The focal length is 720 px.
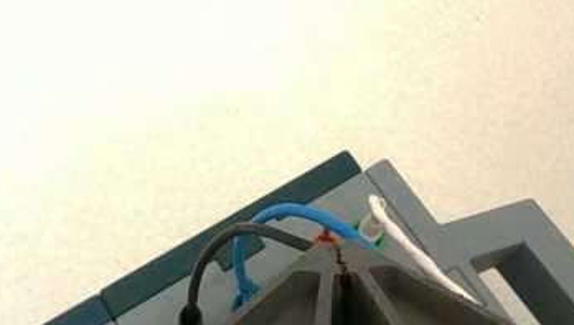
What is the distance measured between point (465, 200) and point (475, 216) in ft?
0.344

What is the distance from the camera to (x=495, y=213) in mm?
256

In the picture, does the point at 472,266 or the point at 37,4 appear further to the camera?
the point at 37,4

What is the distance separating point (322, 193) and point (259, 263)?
3.7 centimetres

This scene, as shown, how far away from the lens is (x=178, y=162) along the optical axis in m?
0.349

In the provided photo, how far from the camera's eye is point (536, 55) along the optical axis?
0.402m

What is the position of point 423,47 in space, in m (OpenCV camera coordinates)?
(0.076, -0.064, 0.395)

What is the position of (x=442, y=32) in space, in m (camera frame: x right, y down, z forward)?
(0.088, -0.074, 0.402)

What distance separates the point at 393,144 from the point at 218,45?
0.106 meters

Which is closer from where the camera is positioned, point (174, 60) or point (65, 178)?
point (65, 178)

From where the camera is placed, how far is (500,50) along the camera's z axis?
1.314ft

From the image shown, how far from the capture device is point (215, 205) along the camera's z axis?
34.1cm

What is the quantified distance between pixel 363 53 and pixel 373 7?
0.033 m

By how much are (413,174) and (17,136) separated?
0.195 metres

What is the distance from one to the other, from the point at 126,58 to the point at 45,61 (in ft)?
0.133

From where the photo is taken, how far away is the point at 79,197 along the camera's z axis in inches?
13.20

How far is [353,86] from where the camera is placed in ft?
1.243

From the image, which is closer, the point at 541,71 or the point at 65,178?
the point at 65,178

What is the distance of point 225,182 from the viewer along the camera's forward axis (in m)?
0.347

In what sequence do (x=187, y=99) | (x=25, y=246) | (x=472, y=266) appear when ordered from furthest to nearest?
(x=187, y=99), (x=25, y=246), (x=472, y=266)

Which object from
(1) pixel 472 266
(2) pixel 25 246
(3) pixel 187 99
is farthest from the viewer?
(3) pixel 187 99

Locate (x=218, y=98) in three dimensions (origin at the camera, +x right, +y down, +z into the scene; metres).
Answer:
(-0.035, -0.033, 0.367)

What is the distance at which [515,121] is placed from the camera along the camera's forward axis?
38.0cm
